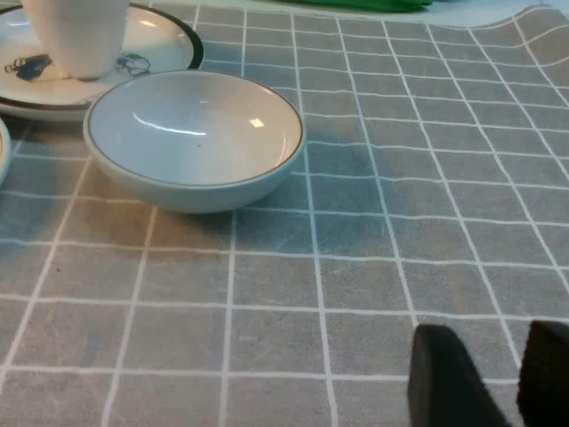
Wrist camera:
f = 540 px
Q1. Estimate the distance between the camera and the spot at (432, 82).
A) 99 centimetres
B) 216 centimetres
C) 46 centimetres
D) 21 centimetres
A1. C) 46 centimetres

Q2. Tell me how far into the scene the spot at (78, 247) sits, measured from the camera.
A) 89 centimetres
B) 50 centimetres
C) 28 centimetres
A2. C) 28 centimetres

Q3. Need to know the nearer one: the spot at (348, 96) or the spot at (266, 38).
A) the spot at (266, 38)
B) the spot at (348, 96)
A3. B) the spot at (348, 96)

